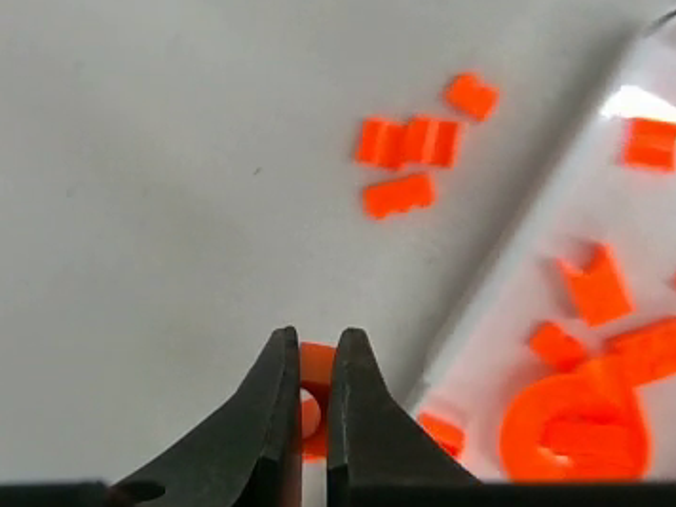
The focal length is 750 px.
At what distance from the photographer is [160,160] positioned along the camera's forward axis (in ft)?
0.88

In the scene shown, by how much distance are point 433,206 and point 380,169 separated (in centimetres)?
2.2

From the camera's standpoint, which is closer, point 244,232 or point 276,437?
point 276,437

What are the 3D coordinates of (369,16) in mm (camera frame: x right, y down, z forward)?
(11, -80, 251)

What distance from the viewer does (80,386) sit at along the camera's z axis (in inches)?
11.22

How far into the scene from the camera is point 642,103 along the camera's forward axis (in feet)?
0.77

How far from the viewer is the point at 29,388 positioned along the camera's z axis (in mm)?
288

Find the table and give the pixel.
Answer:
(25, 73)

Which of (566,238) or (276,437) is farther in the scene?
(566,238)

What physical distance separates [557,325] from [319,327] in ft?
0.27

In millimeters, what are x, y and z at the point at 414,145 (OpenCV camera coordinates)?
(26, -36, 251)

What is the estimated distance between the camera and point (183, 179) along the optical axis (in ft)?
0.88

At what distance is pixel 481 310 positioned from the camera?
253 mm

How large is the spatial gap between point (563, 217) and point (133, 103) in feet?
0.50

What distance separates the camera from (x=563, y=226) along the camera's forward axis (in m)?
0.24

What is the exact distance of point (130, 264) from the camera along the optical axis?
0.904ft

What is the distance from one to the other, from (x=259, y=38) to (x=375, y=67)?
4.1cm

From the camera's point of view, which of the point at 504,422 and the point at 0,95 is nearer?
the point at 504,422
